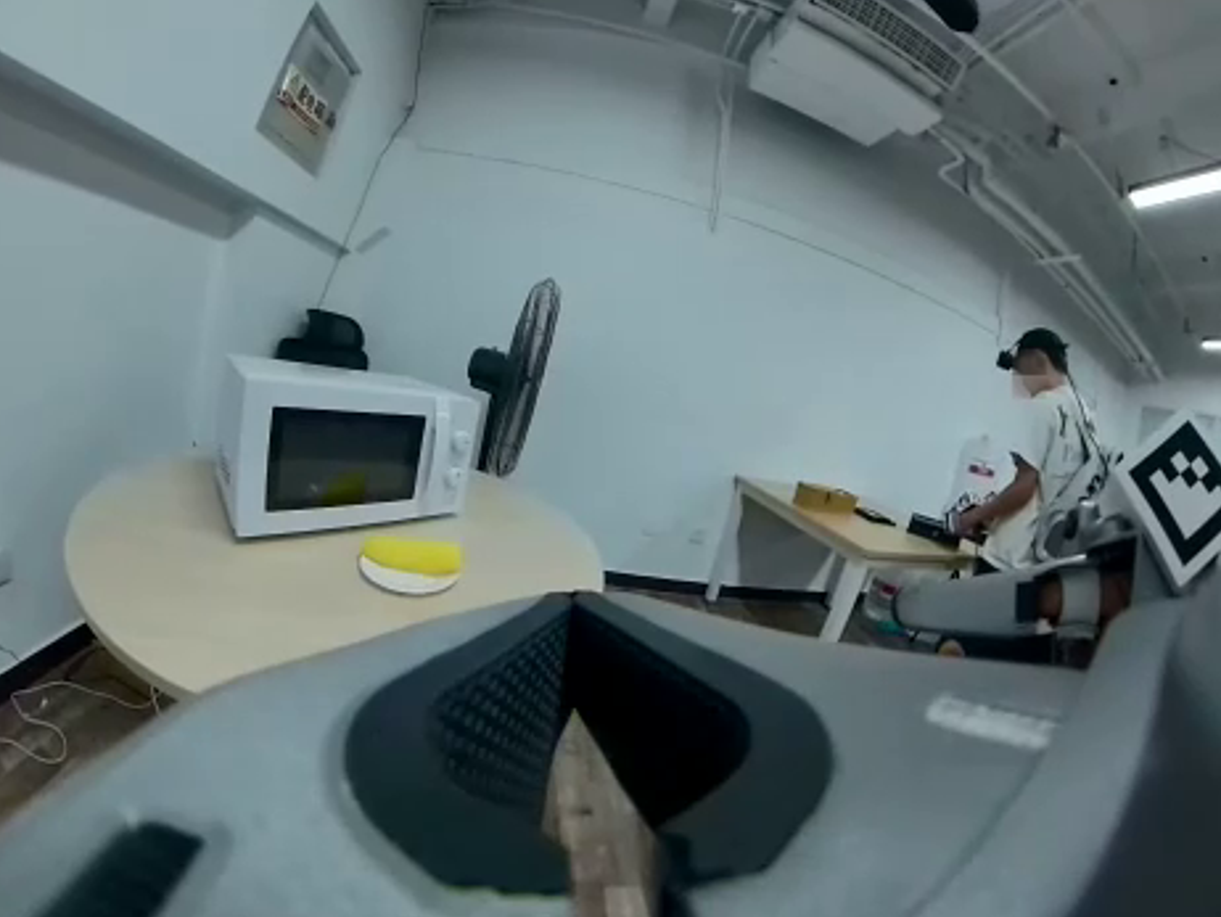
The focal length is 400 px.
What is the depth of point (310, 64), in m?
1.106
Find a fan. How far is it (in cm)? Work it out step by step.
Position in the image: (511, 379)
Opposite edges: (469, 362), (540, 382)
Span in pixels = sqrt((540 - 469)^2 + (382 - 362)^2) = 74 px
Actual span ≈ 27.8 cm
Depth = focal length * actual span / span in pixels = 400 * 27.8 / 74 = 150.3 cm
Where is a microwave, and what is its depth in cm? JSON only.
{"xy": [318, 450], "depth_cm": 57.4}
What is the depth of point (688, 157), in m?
1.944
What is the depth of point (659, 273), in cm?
199.2
